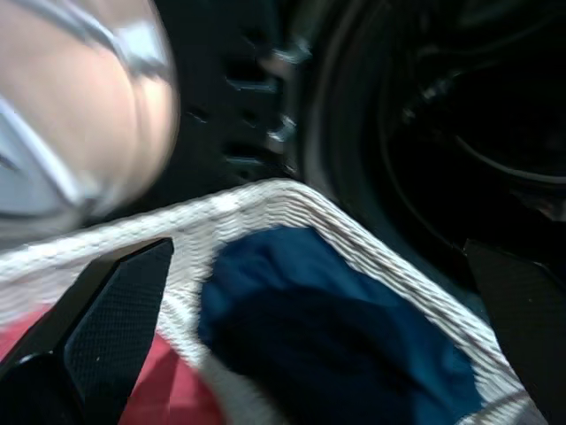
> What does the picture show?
A blurry close-up of a pale woven basket holding dark blue and red cloth, with black gripper fingers at the edges and a dark, rounded machine-like object behind.
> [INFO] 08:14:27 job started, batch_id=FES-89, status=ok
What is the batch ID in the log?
The batch ID is FES-89.
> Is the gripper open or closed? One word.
Open
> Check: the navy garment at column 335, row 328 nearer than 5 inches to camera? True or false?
false
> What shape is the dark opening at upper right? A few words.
Round, with curved rims
